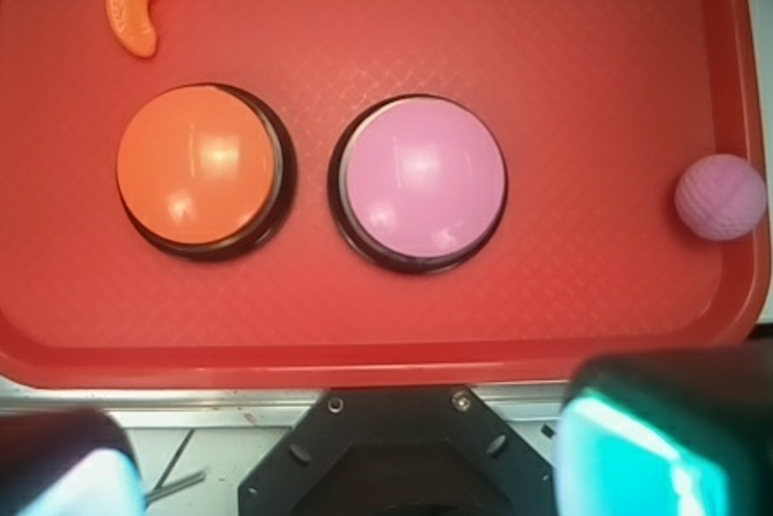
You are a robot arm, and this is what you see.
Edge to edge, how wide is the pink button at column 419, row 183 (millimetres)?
82 mm
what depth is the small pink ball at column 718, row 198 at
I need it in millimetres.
262 mm
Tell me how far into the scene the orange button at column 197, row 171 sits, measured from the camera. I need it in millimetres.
258 mm
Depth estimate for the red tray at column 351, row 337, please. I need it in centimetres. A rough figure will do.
29 cm
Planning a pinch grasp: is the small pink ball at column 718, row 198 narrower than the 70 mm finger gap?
yes
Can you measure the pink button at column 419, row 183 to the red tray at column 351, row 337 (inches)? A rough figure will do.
3 in
